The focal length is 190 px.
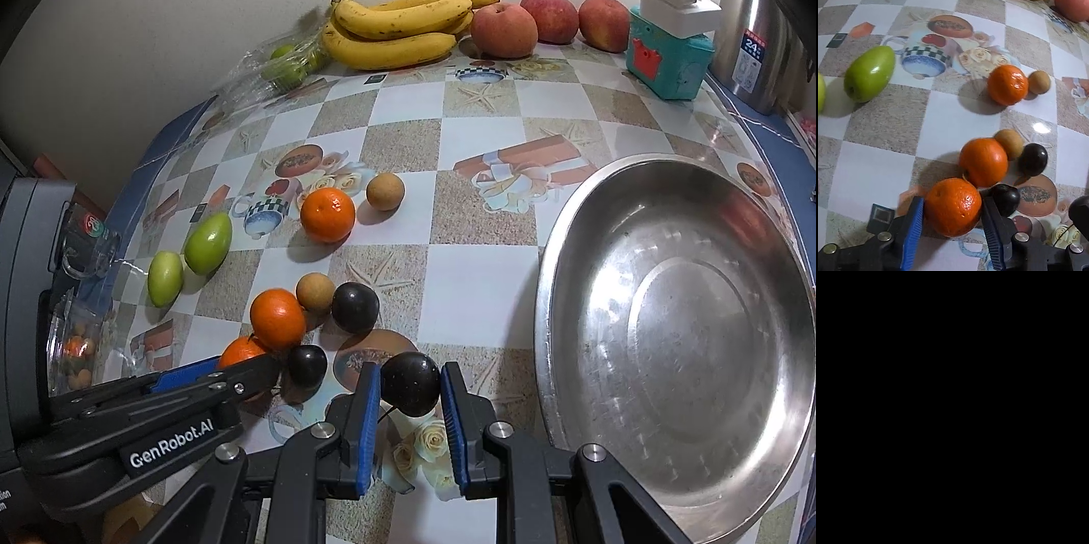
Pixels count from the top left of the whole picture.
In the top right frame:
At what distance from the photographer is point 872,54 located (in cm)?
13.4

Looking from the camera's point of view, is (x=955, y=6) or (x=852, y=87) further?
(x=955, y=6)

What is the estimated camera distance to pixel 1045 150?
0.139m

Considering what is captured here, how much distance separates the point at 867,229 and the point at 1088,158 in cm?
23.4

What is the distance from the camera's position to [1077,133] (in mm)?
178

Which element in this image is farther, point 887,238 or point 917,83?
point 917,83

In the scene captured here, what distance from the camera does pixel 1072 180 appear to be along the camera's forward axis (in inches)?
6.35

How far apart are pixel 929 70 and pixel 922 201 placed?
0.120 metres

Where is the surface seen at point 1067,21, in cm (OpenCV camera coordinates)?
(20.2, -21.0, 24.3)

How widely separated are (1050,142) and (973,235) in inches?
4.53

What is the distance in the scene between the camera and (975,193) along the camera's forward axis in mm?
112

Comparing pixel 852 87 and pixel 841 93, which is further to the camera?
pixel 841 93

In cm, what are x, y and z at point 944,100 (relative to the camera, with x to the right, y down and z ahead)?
(-0.8, -3.1, 16.4)

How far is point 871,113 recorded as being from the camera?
0.151m

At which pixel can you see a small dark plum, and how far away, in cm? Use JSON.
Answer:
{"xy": [1005, 196], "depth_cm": 12.7}

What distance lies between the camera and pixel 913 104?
159 mm

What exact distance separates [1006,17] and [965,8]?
56 mm

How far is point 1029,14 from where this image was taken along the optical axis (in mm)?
222
